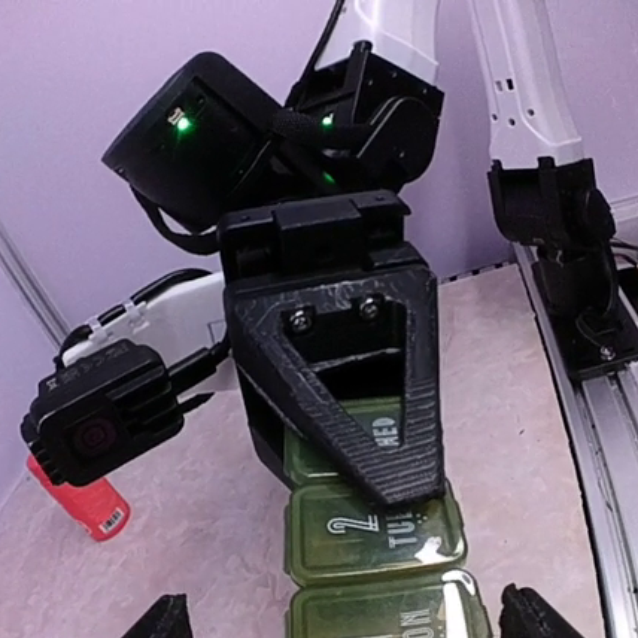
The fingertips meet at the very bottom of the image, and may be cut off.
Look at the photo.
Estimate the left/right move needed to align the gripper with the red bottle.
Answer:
Left by 23.3 cm
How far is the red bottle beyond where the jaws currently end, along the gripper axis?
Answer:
About 28.1 cm
